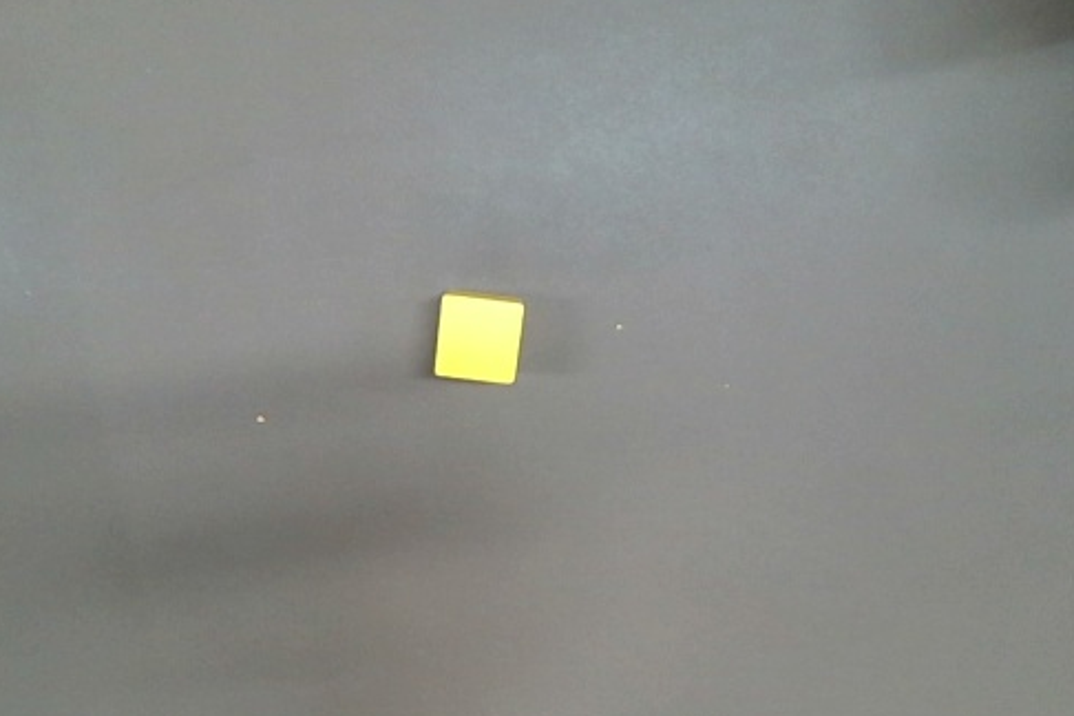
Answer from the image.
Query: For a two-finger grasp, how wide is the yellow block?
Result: 5.2 cm
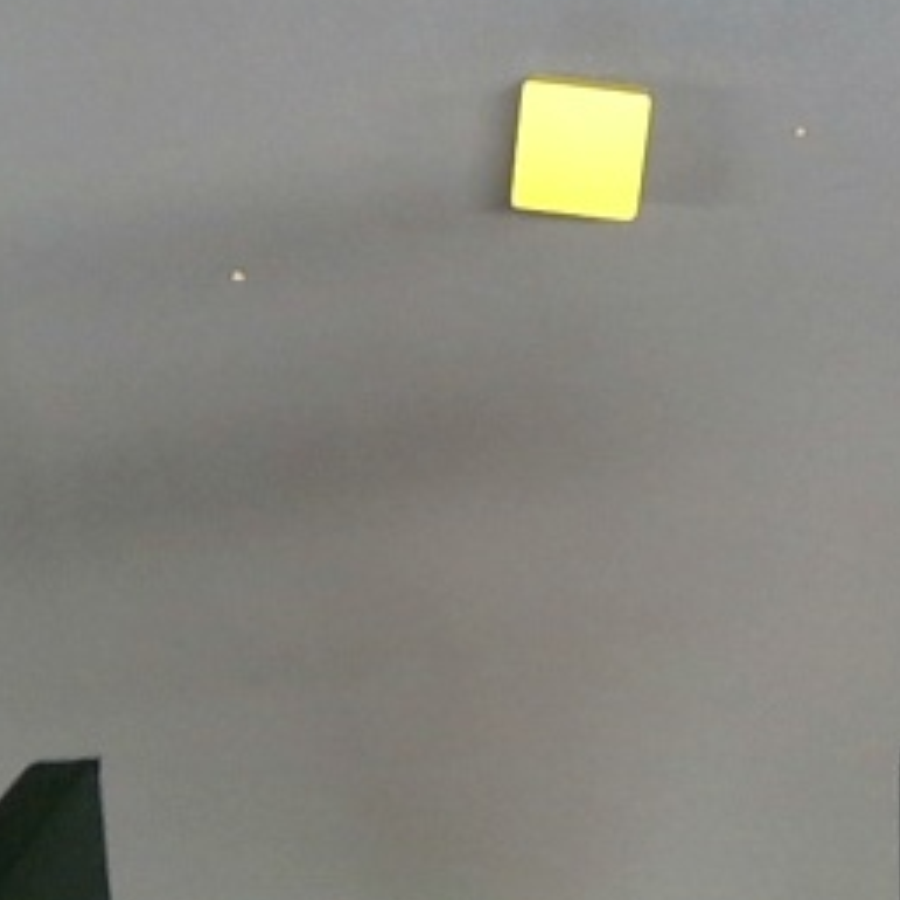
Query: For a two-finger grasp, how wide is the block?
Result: 5.1 cm
